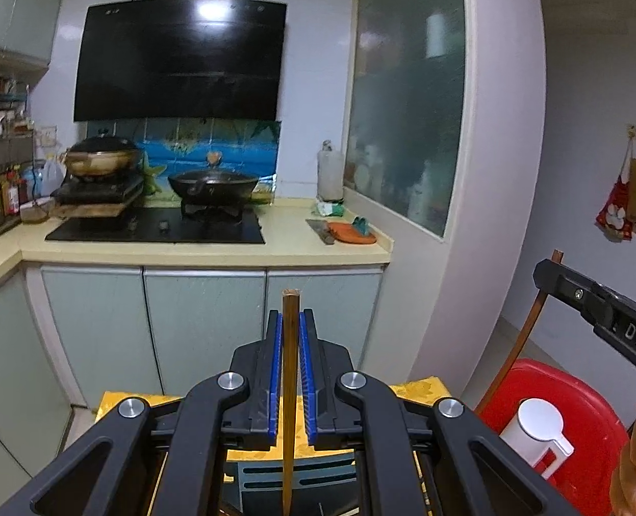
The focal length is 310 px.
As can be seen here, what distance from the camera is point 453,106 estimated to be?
670 millimetres

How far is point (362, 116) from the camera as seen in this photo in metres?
1.20

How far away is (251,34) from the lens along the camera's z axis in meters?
0.97

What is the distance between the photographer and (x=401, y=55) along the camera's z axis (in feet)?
2.84

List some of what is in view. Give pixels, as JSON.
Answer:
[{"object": "light chopstick", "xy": [289, 415]}]

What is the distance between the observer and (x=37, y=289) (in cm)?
70.7

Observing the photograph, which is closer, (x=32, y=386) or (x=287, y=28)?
(x=32, y=386)

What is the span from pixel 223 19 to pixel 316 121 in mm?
614

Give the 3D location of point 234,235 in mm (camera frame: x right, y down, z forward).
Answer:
(-268, -73, 985)

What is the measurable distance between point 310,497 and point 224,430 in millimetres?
261

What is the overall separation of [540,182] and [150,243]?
7.347ft

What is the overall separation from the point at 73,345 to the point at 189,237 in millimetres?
589

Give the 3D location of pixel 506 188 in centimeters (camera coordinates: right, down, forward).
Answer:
(50.6, -17.6, 71.3)

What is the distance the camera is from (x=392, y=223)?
3.276 feet

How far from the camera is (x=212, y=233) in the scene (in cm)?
96.8

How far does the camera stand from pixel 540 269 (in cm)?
15.9

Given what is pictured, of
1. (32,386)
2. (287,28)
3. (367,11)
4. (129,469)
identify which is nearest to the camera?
(129,469)

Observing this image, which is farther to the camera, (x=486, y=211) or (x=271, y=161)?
(x=271, y=161)
